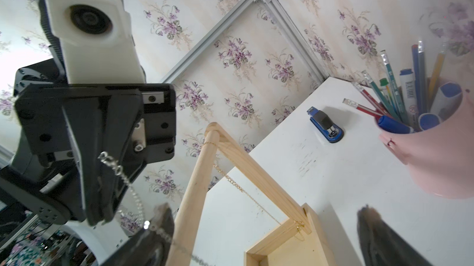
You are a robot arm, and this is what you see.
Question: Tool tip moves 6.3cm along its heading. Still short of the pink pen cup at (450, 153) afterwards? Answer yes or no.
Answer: Yes.

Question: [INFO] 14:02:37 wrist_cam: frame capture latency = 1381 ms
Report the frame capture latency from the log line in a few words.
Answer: 1381 ms

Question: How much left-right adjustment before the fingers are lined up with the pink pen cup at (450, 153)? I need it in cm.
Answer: About 20.3cm right.

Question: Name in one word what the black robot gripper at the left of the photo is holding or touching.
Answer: Chain

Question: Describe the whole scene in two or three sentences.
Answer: A black robot arm with a white part on top reaches in from the left over a white table, with a thin chain hanging beside it. A light wooden frame stands in the middle, with a small dark blue object behind it and a pink container of pens and brushes on the right. The wall behind is covered in floral wallpaper.

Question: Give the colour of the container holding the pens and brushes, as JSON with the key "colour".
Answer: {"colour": "pink"}

